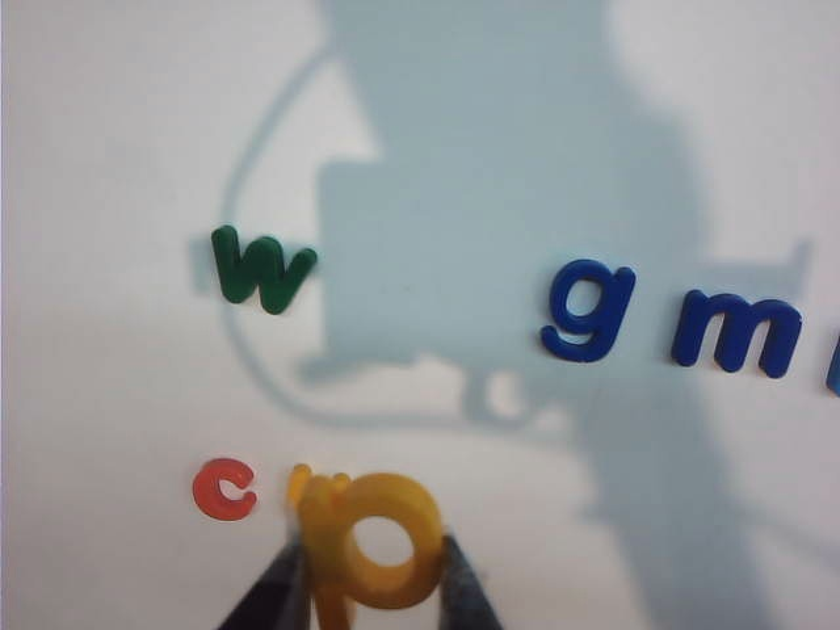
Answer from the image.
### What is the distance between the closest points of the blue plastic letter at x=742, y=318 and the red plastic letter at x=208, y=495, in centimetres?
15.0

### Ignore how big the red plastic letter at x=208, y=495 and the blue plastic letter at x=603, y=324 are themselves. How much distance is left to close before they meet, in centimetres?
11.5

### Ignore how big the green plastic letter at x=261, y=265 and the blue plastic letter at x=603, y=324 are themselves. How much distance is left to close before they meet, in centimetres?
7.3

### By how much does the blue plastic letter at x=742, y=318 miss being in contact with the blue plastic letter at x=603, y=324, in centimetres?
1.6

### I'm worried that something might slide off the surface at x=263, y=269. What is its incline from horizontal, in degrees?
3

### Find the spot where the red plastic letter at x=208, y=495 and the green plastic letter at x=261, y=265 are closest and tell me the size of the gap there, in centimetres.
6.3

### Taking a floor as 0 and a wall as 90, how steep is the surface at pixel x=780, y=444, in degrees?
0

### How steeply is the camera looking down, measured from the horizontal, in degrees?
69

